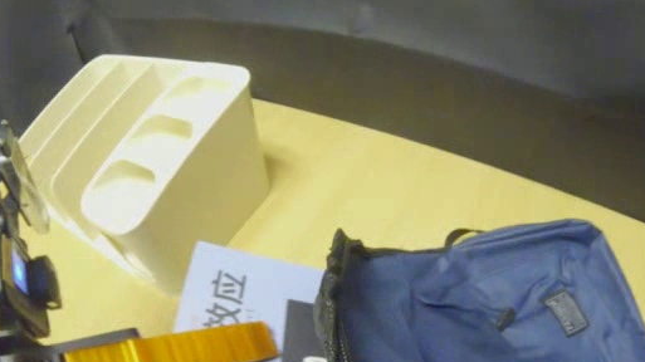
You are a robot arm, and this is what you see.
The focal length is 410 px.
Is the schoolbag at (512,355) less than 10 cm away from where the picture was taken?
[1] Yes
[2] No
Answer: [2]
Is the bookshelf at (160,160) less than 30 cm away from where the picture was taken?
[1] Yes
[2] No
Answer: [2]
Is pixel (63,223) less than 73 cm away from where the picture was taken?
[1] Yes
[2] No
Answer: [1]
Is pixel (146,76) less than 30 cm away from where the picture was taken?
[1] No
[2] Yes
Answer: [1]
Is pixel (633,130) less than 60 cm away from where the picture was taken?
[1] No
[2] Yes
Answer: [2]
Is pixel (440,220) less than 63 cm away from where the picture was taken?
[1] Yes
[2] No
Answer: [1]
